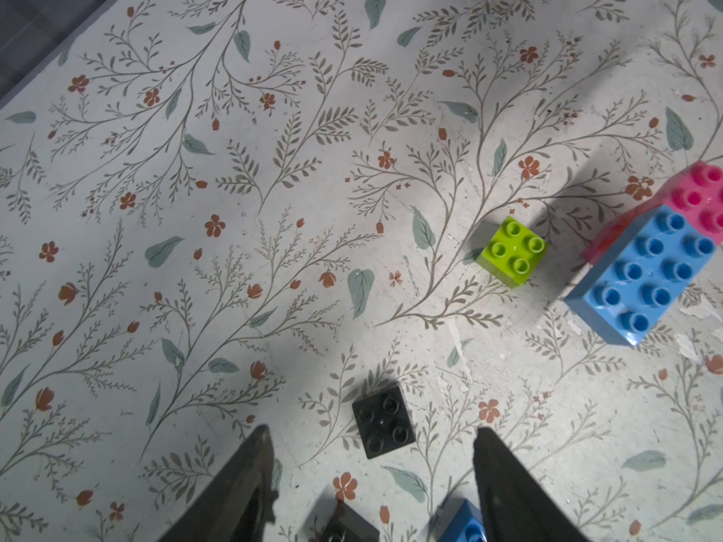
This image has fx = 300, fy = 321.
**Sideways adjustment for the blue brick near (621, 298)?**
11.3 centimeters right

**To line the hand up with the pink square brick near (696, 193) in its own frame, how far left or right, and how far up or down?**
15.6 centimeters right; 5.3 centimeters up

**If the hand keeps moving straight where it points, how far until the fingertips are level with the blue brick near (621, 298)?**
approximately 6.0 centimeters

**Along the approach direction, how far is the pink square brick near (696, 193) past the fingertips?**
approximately 8.8 centimeters

